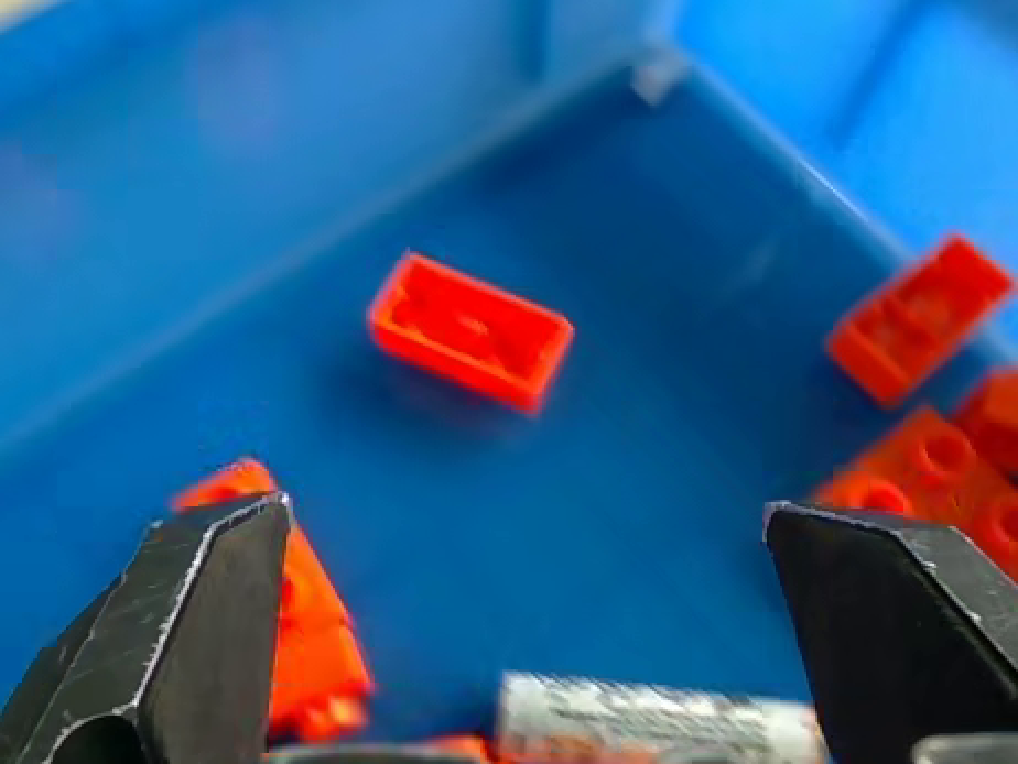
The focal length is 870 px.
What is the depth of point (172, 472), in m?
0.17
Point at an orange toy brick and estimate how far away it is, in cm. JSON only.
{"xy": [908, 329], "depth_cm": 17.0}
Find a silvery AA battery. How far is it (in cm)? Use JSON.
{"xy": [560, 721], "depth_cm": 14.0}
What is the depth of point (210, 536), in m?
0.08
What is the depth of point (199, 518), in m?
0.09
